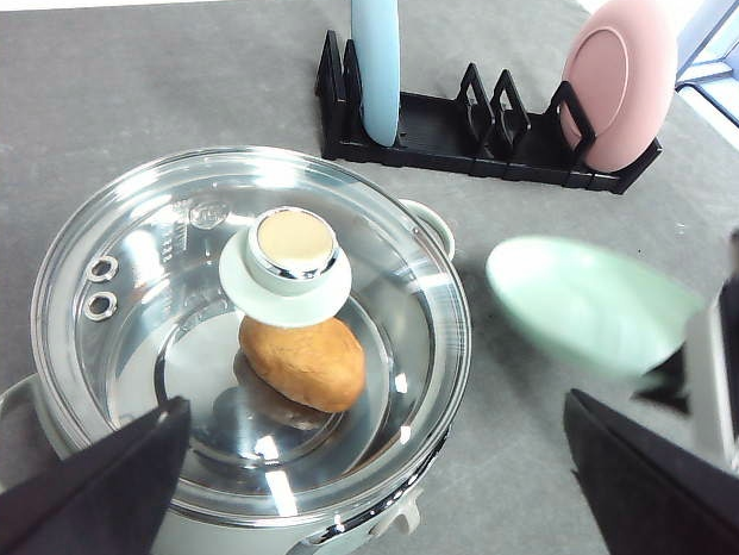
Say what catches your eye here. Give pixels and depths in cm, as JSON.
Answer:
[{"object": "knob", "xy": [293, 249], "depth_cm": 27.5}, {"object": "blue plate", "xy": [377, 56], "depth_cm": 47.6}, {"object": "orange-brown potato", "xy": [301, 362], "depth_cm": 34.6}, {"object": "black dish rack", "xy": [465, 123], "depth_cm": 68.2}, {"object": "pink plate", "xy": [619, 81], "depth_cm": 59.0}]

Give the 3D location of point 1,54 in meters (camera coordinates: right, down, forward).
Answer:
(-0.381, -0.232, 0.570)

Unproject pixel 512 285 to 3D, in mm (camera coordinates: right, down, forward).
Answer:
(121, 7, 456)

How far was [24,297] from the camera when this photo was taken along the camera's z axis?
16.85 inches

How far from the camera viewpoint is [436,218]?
42.0cm

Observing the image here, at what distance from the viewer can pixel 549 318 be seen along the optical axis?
436 millimetres

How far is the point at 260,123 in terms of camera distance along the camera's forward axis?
612mm

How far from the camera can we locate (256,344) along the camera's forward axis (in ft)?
1.16

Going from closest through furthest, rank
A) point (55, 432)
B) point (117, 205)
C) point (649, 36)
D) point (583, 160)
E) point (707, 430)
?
point (55, 432) < point (707, 430) < point (117, 205) < point (649, 36) < point (583, 160)

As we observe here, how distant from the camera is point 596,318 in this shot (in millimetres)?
441

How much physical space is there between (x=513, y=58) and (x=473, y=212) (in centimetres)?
36.9

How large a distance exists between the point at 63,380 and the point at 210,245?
15.7 cm

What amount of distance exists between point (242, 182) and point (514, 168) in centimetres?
39.3

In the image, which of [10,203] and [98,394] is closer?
[98,394]

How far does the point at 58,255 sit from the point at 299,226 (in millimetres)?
132

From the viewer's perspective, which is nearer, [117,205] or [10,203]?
[117,205]

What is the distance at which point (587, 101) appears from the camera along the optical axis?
0.66 m

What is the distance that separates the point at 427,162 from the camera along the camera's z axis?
63.6 centimetres
